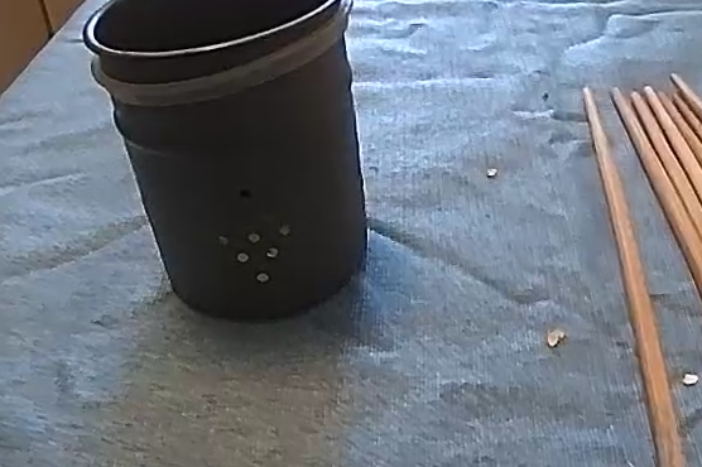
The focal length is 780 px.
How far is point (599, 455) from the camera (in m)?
0.207
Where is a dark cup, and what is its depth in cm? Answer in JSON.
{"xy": [231, 153], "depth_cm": 22.1}
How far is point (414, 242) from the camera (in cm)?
28.8
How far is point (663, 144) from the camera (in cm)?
31.4
